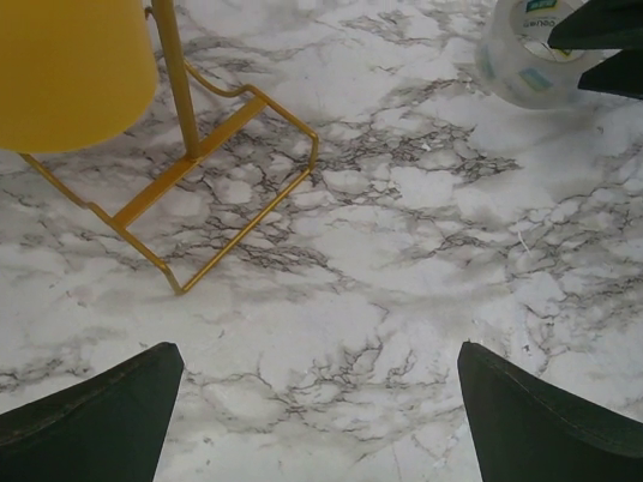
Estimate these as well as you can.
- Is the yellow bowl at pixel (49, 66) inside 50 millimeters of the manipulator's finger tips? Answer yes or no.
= no
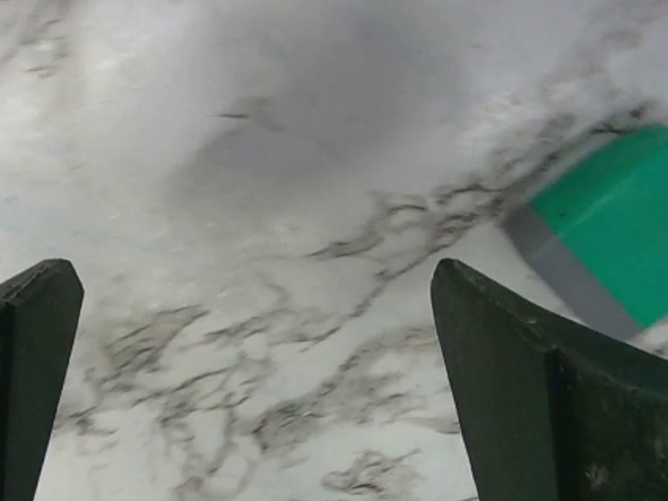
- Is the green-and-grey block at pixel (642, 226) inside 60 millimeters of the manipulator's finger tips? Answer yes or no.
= no
